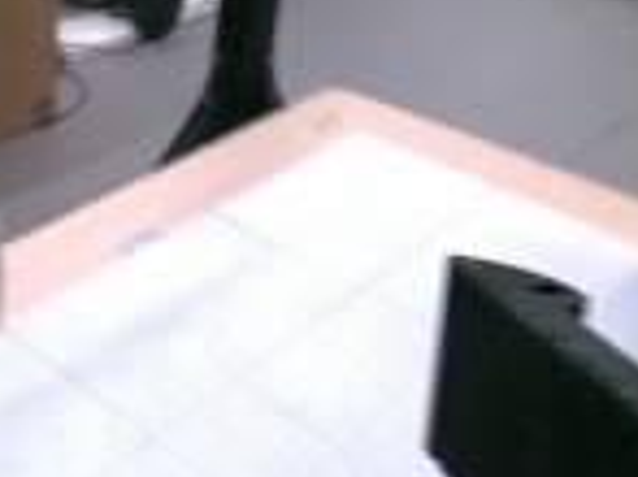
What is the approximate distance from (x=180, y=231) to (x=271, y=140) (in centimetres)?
18.8

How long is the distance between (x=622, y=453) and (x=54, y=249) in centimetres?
59.5

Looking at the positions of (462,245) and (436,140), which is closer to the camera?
(462,245)

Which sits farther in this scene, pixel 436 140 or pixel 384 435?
pixel 436 140

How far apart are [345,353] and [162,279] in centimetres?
13.1

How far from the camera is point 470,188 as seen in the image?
0.813 m

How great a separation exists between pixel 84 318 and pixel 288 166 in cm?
27.2

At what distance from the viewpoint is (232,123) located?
1.752m

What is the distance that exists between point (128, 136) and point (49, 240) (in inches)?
59.18

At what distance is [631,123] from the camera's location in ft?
8.220

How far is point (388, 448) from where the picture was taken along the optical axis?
1.759 ft

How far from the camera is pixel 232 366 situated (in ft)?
1.870

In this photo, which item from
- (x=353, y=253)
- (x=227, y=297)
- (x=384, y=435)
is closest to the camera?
(x=384, y=435)

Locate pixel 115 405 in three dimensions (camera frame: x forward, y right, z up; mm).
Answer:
(521, -114, -95)

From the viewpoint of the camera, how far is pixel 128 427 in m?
0.508

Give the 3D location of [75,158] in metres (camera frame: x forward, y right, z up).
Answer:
(2.009, -0.526, 0.177)

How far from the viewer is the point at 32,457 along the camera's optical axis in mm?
475

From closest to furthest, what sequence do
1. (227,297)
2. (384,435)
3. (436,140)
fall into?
(384,435)
(227,297)
(436,140)

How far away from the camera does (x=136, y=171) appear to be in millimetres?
2001

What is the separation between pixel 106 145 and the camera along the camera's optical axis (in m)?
2.078

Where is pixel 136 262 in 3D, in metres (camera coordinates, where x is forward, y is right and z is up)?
(0.644, -0.126, -0.016)

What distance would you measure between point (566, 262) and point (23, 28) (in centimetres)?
151.5
